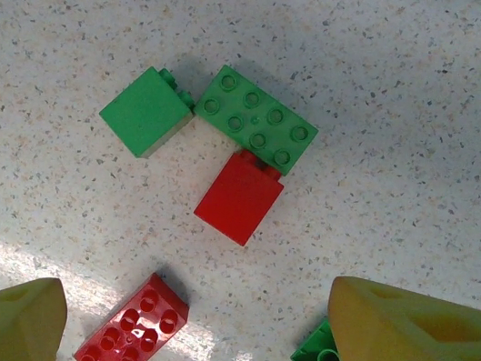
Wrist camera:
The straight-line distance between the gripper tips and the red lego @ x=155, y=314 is 12.2 cm.
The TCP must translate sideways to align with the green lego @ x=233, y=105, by 2.1 cm right.
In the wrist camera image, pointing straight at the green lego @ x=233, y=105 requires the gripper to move up.
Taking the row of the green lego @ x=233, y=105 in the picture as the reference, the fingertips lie below it.
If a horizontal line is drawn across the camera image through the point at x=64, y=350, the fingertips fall above it.
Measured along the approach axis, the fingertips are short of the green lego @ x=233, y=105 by 12.2 cm.
